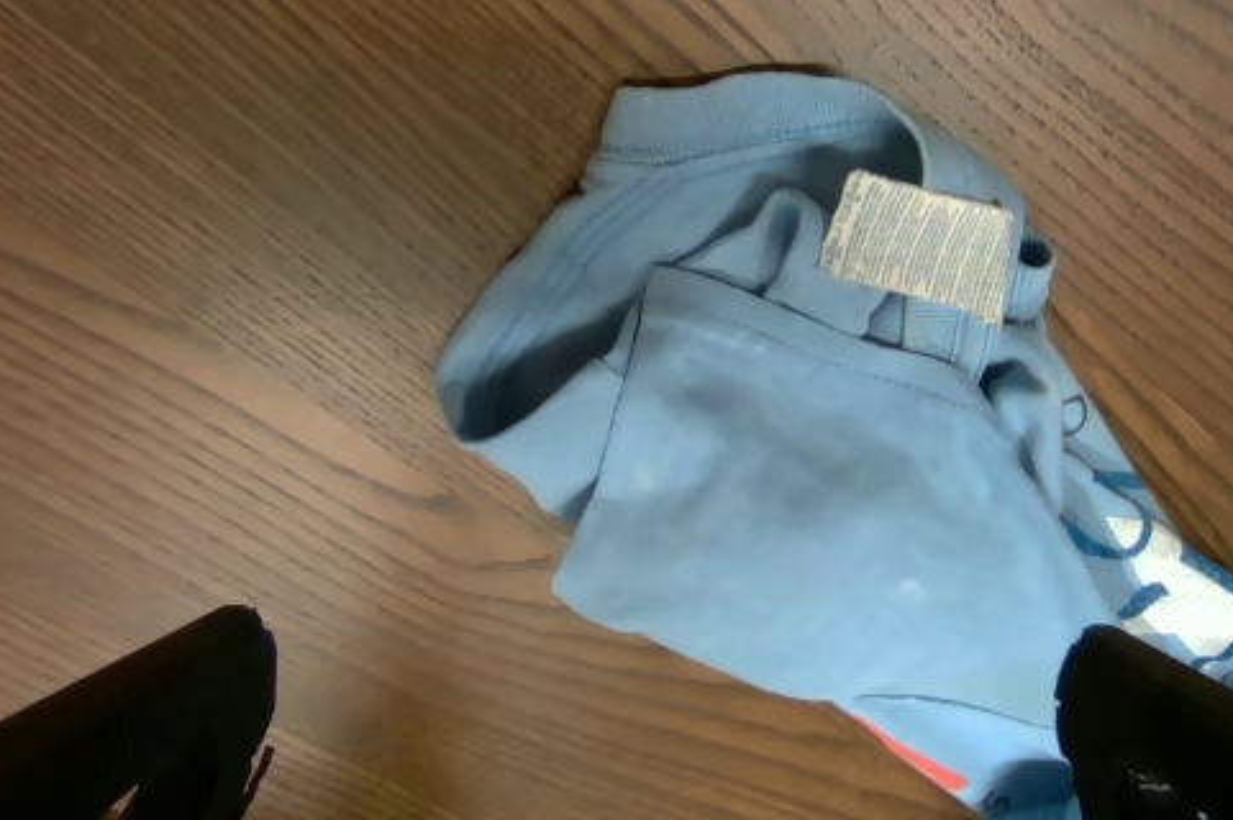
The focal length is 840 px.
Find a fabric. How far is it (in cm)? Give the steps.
Pixel: (826, 457)
Edges: (627, 629), (1048, 340)
Span in pixels = √((1048 - 627)² + (629 - 340)²) = 511 px
Actual span ≈ 14.2 cm
Distance from the camera = focal length · actual span / span in pixels = 840 · 14.2 / 511 = 23.3 cm
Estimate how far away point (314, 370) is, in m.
0.236
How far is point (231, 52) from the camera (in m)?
0.200
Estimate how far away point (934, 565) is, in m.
0.234
